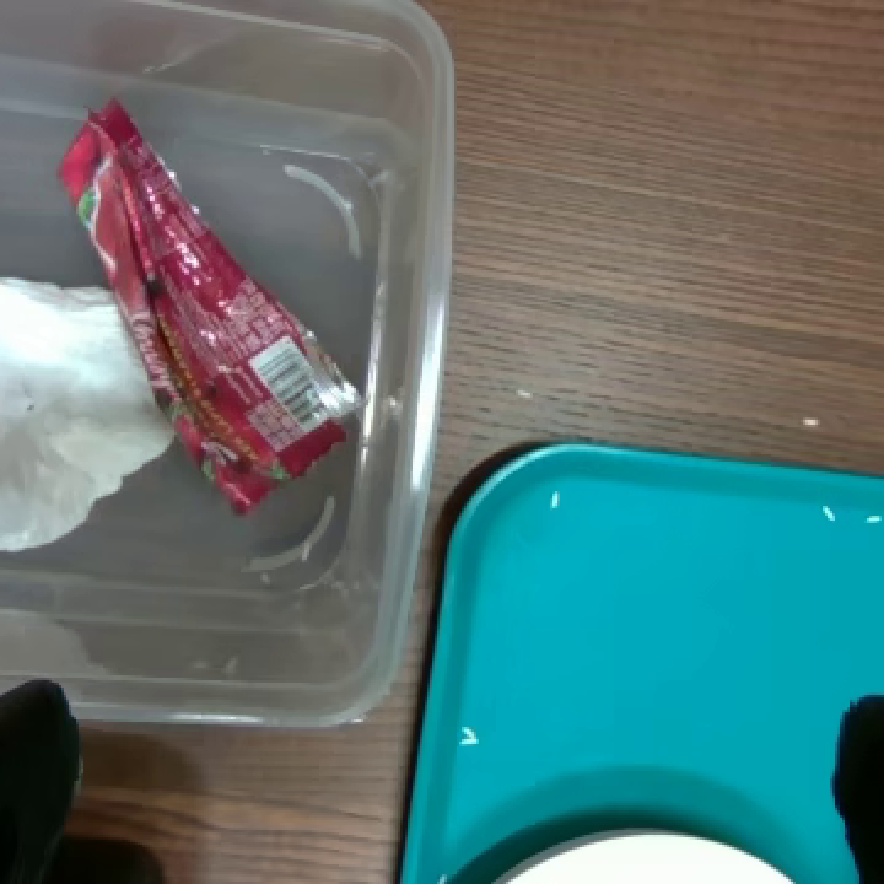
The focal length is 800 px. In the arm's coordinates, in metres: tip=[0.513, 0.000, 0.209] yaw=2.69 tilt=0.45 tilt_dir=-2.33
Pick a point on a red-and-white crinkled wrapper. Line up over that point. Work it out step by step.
Red-and-white crinkled wrapper: pixel (256, 396)
Going straight down, the gripper lands at: (392, 565)
Error right in the picture ~ -0.043 m
Error up in the picture ~ 0.045 m
Picture right, in the arm's axes = (cos(yaw), sin(yaw)) = (cos(2.69), sin(2.69)) = (-0.900, 0.436)
Picture up, in the arm's axes = (-sin(yaw), cos(yaw)) = (-0.436, -0.900)
Move = error right * picture right + error up * picture up = -0.043 * (-0.900, 0.436) + 0.045 * (-0.436, -0.900) = (0.019, -0.059) m
New position = tip + move = (0.513, 0.000) + (0.019, -0.059) = (0.532, -0.059) m
Distance to move = sqrt(0.019**2 + (-0.059)**2) = 0.062 m
Lined up to begin with (within 0.02 m)? 0.062 >= 0.02, so no
